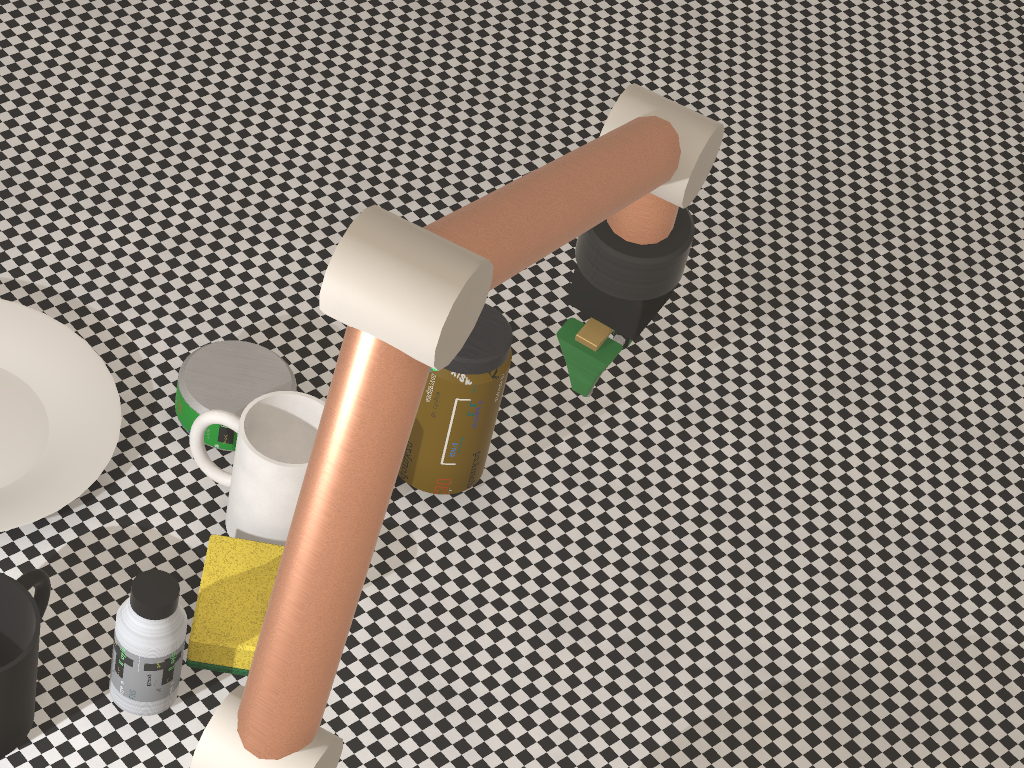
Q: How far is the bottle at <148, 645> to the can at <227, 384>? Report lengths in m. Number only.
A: 0.27
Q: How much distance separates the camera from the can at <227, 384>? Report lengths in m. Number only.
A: 1.74
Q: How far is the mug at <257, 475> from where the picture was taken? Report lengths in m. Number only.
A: 1.63
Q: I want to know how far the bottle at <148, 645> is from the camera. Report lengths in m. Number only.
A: 1.52
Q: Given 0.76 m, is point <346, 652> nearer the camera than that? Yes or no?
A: No
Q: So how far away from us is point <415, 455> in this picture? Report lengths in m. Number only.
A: 1.72
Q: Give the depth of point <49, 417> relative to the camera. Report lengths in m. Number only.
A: 1.73
